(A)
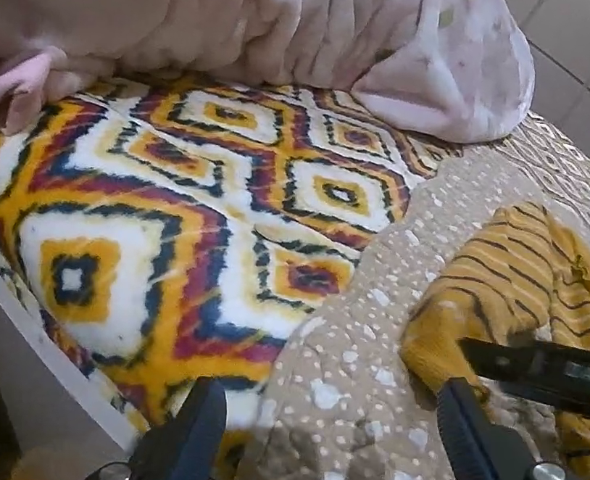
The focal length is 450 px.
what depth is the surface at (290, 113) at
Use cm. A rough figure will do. Maybe 43 centimetres.
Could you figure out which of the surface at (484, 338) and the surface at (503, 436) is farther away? The surface at (484, 338) is more distant.
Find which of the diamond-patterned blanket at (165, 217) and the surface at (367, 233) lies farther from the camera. The surface at (367, 233).
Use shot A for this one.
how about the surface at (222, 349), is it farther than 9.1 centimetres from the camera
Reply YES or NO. YES.
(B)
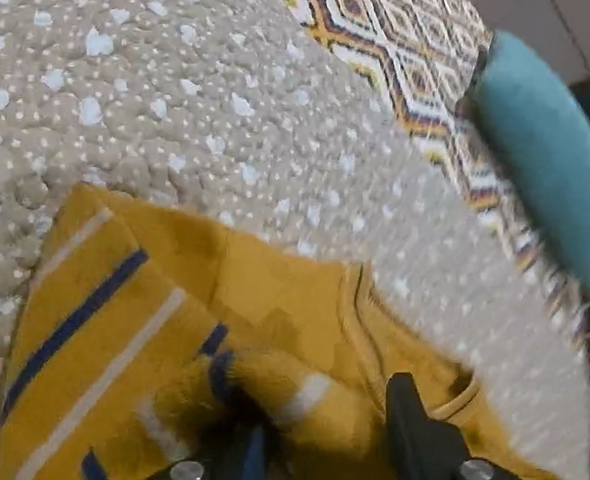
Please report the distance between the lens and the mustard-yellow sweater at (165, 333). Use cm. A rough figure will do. It's roughly 14 centimetres from the lens.
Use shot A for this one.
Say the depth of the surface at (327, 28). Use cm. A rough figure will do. The camera is 42 centimetres from the surface at (327, 28).
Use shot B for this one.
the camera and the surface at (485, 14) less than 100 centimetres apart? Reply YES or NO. NO.
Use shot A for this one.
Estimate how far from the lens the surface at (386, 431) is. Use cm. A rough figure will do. Close to 18 centimetres.
